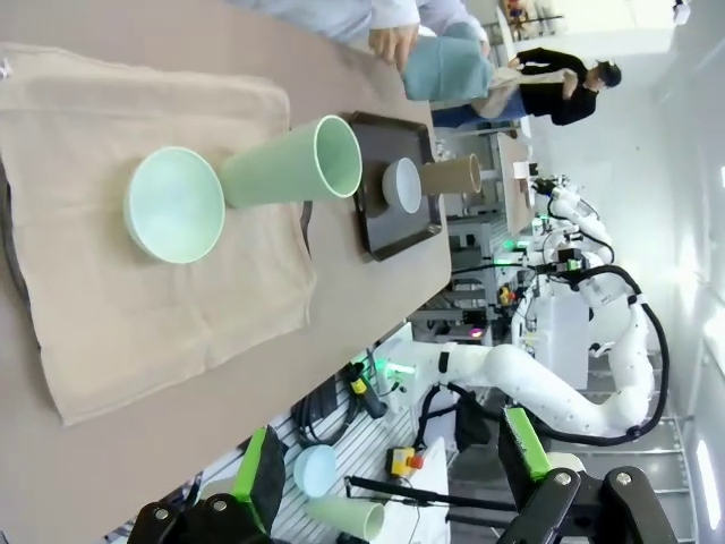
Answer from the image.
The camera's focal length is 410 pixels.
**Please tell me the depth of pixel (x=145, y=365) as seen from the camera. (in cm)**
Looks like 41.8 cm.

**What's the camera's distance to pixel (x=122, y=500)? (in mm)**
Close to 374 mm.

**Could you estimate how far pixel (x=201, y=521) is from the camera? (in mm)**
Approximately 82 mm.

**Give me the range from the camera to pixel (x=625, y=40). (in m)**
Approximately 2.917 m.

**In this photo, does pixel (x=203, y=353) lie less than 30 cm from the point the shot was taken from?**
Nope.

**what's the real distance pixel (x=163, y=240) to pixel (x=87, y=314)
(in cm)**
It's about 11.2 cm.

